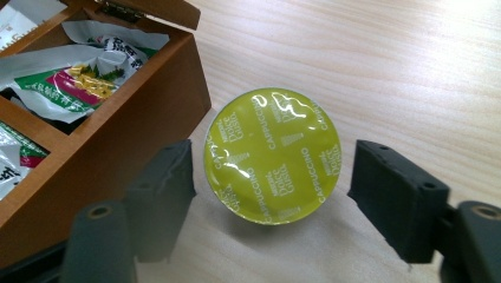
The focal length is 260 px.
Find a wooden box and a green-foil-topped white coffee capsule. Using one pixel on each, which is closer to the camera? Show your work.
Wooden box: at (154, 111), depth ≈ 10.9 cm
Green-foil-topped white coffee capsule: at (272, 160), depth ≈ 8.7 cm
Comparison: 8.7 < 10.9
Answer: green-foil-topped white coffee capsule
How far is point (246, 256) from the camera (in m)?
0.114
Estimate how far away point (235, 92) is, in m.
0.160
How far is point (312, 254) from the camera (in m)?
0.113
